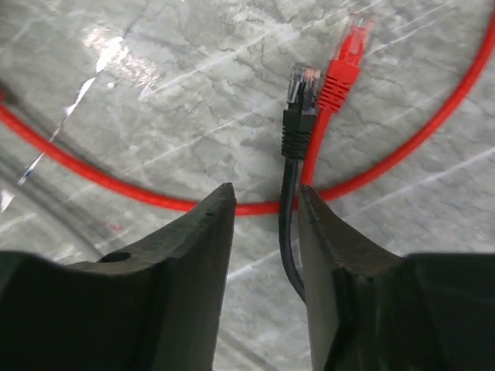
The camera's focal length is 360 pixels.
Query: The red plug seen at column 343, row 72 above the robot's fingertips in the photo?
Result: yes
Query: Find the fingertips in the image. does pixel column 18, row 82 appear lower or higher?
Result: higher
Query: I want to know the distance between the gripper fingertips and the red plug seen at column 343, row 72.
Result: ~6.3cm
